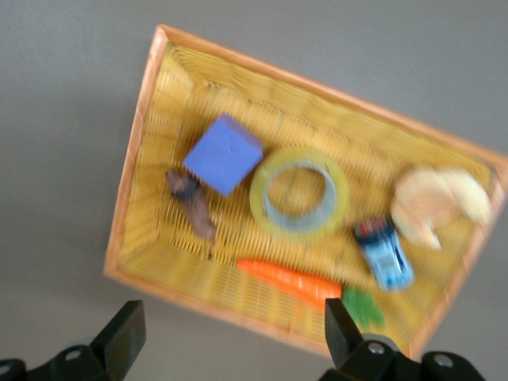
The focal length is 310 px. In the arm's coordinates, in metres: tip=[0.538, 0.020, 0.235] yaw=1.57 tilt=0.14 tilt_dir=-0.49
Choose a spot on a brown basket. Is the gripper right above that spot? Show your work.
Brown basket: pixel (196, 79)
Spot straight below the gripper: (255, 204)
Offset right in the picture ≈ -0.066 m
Offset up in the picture ≈ 0.138 m
Picture right, in the arm's axes = (cos(yaw), sin(yaw)) = (cos(1.57), sin(1.57)) = (0.001, 1.000)
Picture up, in the arm's axes = (-sin(yaw), cos(yaw)) = (-1.000, 0.001)
Move = offset right × picture right + offset up × picture up = -0.066 × (0.001, 1.000) + 0.138 × (-1.000, 0.001) = (-0.138, -0.066) m
Goal = tip + move = (0.538, 0.020) + (-0.138, -0.066) = (0.400, -0.046) m
Distance to move = √((-0.138)² + (-0.066)²) = 0.153 m
Lined up (within 0.02 m)? 0.153 ≥ 0.02, so no
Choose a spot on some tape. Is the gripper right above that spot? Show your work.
Tape: pixel (320, 222)
Spot straight below the gripper: (255, 204)
Offset right in the picture ≈ 0.075 m
Offset up in the picture ≈ -0.025 m
Picture right, in the arm's axes = (cos(yaw), sin(yaw)) = (cos(1.57), sin(1.57)) = (0.001, 1.000)
Picture up, in the arm's axes = (-sin(yaw), cos(yaw)) = (-1.000, 0.001)
Move = offset right × picture right + offset up × picture up = 0.075 × (0.001, 1.000) + (-0.025) × (-1.000, 0.001) = (0.025, 0.075) m
Goal = tip + move = (0.538, 0.020) + (0.025, 0.075) = (0.563, 0.095) m
Distance to move = √(0.025² + 0.075²) = 0.079 m
Lined up (within 0.02 m)? 0.079 ≥ 0.02, so no
